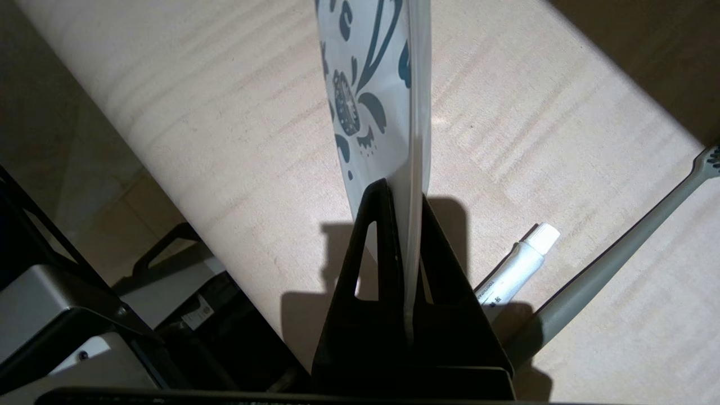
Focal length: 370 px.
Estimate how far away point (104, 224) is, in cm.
102.2
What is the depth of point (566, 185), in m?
0.162
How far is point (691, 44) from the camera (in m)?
0.164
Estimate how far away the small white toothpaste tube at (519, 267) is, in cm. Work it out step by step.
True size ≈ 1.3 cm
Edges: (506, 256), (530, 277)
Size in pixels = √((530 - 506)² + (277 - 256)²) = 32 px
Depth = focal length × true size / size in pixels = 370 × 1.3 / 32 = 15.0 cm
